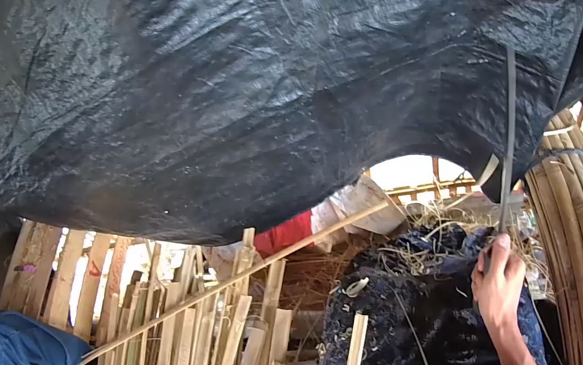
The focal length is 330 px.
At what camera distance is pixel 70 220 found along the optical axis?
78.6 centimetres

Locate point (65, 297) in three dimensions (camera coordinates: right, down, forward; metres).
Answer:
(-0.688, 0.299, 0.784)

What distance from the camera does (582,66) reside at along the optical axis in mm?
400

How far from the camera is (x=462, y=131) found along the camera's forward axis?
0.698 metres

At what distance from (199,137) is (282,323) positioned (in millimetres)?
389

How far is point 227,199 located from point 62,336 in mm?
633

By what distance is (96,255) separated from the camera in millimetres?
967

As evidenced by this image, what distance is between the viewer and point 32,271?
31.19 inches

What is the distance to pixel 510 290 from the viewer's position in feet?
1.151

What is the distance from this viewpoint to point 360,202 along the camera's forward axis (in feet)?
3.614

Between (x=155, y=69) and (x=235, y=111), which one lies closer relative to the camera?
(x=155, y=69)

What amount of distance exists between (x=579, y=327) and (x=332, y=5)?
0.673m

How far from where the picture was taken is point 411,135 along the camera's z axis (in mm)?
785

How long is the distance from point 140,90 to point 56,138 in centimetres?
25.8

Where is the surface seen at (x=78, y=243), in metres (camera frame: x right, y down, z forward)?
(-0.678, 0.156, 0.888)

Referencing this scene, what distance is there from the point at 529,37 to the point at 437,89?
0.250 m

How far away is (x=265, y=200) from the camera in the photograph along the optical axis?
76.1cm

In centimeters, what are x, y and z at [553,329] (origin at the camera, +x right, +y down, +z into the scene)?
(47.9, 24.8, 42.3)

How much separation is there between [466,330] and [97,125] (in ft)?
2.442
